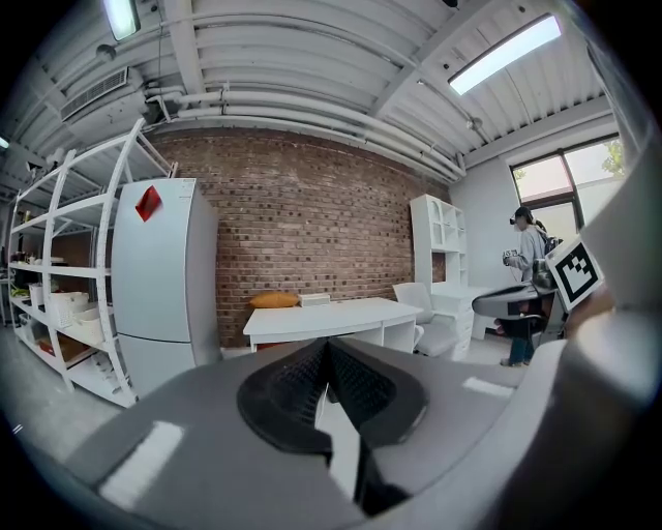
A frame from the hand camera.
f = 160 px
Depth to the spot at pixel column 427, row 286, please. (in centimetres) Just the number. 166.9
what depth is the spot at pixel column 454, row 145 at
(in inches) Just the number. 70.1
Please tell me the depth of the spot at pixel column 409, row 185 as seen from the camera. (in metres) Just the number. 2.039
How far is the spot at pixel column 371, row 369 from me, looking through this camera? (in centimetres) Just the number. 6.7
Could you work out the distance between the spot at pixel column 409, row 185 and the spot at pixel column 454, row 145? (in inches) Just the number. 47.5
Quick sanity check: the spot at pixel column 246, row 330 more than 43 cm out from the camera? Yes
